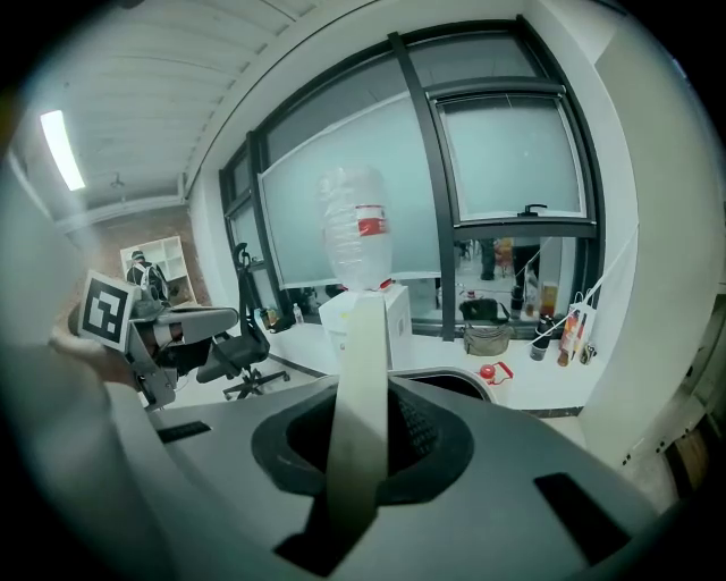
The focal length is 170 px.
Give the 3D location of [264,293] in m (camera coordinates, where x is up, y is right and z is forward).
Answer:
(-0.037, -1.385, 2.146)

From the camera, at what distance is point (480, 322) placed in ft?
3.546

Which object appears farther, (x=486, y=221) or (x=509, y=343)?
(x=509, y=343)

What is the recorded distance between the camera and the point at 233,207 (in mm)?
1743

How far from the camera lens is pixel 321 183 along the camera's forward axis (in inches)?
20.04

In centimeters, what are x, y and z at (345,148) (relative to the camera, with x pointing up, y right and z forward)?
(101.9, -14.8, 101.2)

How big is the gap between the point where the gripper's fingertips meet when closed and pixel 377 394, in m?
0.035

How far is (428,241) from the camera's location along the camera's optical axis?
3.247ft

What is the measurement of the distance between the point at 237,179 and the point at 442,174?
8.035 ft

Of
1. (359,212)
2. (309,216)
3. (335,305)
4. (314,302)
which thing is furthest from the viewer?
(314,302)

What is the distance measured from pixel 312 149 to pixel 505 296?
185.4cm

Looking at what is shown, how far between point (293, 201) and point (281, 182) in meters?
0.262

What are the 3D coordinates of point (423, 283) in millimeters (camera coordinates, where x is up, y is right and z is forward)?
(52, 399, 1152)

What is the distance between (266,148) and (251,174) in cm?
33.6

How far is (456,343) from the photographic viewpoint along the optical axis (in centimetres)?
98.5

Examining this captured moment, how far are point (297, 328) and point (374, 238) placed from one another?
1.394 metres

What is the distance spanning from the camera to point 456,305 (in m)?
1.163

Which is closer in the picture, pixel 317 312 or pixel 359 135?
pixel 359 135

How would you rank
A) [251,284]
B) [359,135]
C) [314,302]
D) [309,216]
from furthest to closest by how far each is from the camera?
[251,284] → [314,302] → [309,216] → [359,135]

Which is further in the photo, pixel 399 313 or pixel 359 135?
pixel 359 135

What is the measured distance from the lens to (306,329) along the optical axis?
1566 mm

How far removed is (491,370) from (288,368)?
1710 mm

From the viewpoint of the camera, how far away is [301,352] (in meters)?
1.431

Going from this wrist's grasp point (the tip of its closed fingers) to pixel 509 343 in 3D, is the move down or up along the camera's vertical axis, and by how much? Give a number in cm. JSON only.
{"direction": "down", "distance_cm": 26.7}

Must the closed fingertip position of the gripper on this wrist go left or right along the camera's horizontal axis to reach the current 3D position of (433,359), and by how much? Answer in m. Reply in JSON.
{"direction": "right", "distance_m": 0.398}

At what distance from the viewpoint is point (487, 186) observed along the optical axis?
73.4 cm

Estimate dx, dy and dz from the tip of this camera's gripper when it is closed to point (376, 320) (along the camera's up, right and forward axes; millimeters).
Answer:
(33, 14, 5)
